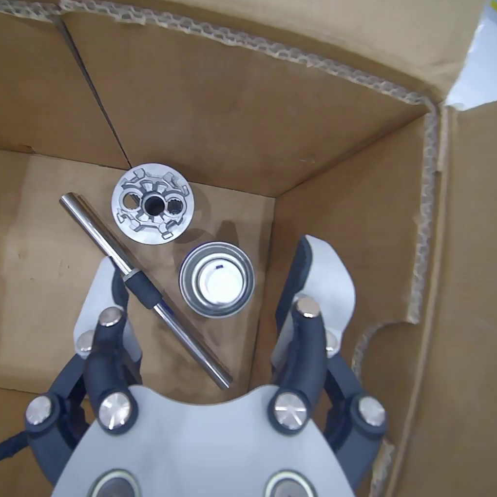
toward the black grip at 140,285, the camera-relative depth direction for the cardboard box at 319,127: farther
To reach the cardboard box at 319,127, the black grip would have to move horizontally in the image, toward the right.
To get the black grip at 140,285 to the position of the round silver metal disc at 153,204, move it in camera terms 2.0 cm to the right, 6.5 cm up and 3.5 cm back.
